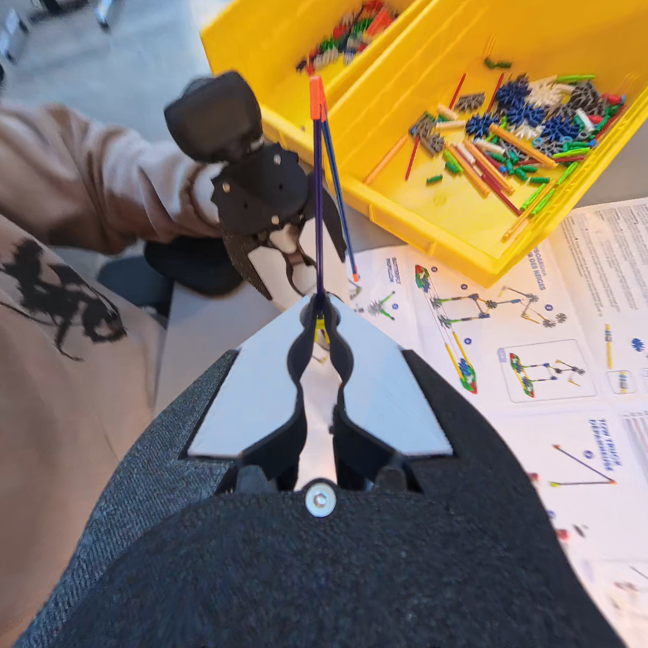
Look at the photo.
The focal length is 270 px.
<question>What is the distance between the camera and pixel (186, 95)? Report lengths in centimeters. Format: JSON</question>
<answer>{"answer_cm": 12.3}</answer>
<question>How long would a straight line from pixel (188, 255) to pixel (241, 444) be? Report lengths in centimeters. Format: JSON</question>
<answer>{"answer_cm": 34.7}</answer>
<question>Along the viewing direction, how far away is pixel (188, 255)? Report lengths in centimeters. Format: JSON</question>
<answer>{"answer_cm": 35.2}</answer>
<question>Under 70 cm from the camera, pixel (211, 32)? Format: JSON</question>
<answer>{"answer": true}</answer>
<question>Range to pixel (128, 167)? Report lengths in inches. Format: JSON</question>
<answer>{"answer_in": 12.5}</answer>
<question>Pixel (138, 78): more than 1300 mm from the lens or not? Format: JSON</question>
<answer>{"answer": true}</answer>
